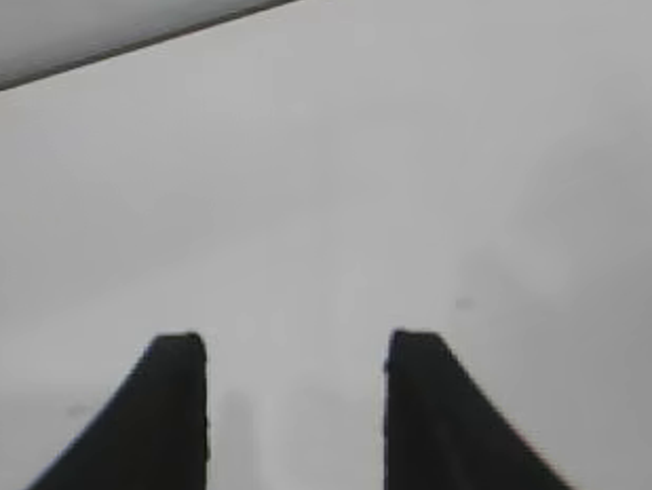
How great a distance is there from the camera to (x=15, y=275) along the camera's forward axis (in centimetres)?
28.9

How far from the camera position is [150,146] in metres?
0.308

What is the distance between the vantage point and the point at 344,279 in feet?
0.973

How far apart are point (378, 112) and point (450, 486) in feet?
0.768

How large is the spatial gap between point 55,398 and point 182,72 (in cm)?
10.1

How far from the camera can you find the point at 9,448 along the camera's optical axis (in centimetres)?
27.3

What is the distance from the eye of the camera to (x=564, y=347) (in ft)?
0.966

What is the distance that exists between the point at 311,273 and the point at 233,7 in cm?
10.8

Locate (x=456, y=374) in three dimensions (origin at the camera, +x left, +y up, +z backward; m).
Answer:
(-0.013, -0.013, -0.111)

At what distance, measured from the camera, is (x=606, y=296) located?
11.85 inches

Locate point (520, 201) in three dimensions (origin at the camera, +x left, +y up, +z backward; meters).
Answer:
(-0.055, 0.012, -0.310)

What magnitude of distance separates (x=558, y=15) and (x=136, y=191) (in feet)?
0.464

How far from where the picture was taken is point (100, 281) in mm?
290

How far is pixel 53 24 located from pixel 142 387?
24.3 cm

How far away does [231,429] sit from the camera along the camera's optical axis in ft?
0.921

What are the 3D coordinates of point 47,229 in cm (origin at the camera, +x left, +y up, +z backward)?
(7.6, 0.4, -29.5)

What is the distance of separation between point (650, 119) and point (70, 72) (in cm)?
17.2

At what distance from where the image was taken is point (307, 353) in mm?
288
